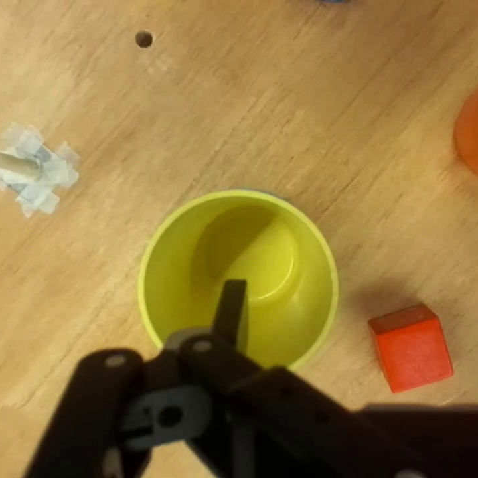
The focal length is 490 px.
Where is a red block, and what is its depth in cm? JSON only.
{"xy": [413, 349], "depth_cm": 26.7}
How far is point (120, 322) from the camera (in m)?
0.30
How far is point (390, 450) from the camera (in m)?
0.07
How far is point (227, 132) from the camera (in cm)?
28.3
